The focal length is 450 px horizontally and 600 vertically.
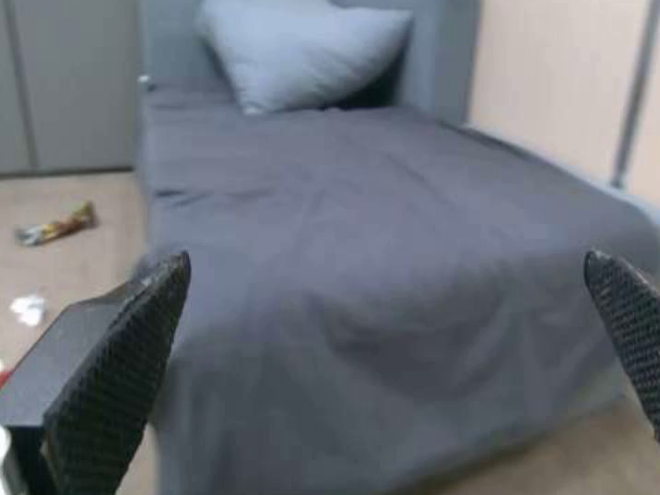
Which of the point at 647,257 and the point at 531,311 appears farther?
the point at 647,257

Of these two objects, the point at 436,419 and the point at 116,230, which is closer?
the point at 436,419

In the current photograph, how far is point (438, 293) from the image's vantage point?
1.734 ft

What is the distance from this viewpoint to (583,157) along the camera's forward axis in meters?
0.937

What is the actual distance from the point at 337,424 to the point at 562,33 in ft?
2.713

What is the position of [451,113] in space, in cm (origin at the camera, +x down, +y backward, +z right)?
(-27.5, -123.9, 33.6)

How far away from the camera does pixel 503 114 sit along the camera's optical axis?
112.7 centimetres

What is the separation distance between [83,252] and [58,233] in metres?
0.147

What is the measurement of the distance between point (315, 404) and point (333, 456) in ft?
0.202

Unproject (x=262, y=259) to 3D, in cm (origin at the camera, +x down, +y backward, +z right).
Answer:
(1.0, -49.0, -7.2)

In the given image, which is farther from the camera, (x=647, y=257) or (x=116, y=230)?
(x=116, y=230)

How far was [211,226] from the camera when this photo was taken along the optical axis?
0.539 m

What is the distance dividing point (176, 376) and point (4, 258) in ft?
3.467

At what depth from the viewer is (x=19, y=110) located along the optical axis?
1.650 meters

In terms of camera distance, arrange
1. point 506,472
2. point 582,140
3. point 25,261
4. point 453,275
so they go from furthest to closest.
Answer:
point 25,261 > point 582,140 > point 506,472 > point 453,275

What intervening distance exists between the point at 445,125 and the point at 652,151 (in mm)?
451

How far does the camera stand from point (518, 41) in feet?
3.473

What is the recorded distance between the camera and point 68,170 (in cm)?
176.2

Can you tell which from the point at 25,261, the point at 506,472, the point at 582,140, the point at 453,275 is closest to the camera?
the point at 453,275

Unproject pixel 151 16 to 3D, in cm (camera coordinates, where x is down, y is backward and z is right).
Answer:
(-58.2, -155.2, -59.7)

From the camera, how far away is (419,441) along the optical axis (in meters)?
0.552

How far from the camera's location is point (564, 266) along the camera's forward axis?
63.8 centimetres

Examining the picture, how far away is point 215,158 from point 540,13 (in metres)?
0.753
